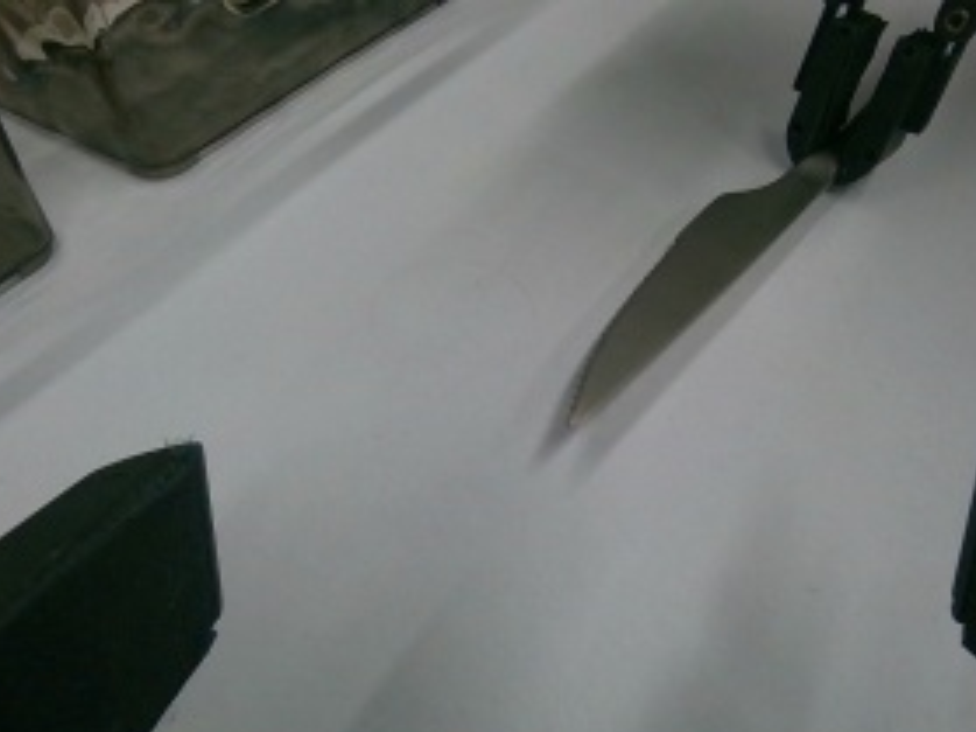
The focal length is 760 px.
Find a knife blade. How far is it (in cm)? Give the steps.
Location: (743, 222)
Opposite edges: (665, 252), (712, 299)
Size in the image = √((712 − 665)² + (299 − 252)²) = 66 px
Physical size ≈ 1.8 cm
Depth = focal length × physical size ÷ size in the image = 760 × 1.8 ÷ 66 = 20.7 cm
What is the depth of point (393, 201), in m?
0.208
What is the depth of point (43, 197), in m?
0.199
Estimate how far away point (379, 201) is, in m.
0.207
